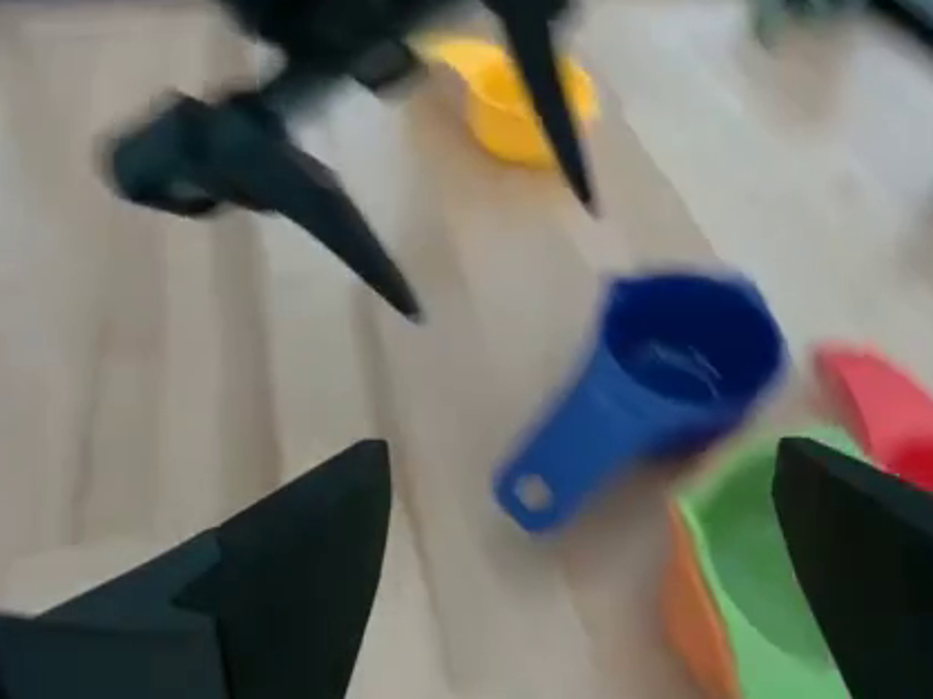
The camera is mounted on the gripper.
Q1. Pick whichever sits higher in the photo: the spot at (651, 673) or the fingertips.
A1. The fingertips.

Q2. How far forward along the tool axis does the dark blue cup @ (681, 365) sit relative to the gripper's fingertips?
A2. Roughly 19.9 centimetres.

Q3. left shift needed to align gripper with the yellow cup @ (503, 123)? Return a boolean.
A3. True

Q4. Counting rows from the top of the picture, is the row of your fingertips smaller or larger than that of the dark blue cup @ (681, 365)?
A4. Larger.

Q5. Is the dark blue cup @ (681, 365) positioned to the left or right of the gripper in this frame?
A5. Right.

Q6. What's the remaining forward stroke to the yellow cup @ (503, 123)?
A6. Roughly 32.5 centimetres.

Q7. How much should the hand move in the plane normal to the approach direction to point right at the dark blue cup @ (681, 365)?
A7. Right by 6.3 centimetres, down by 6.5 centimetres.

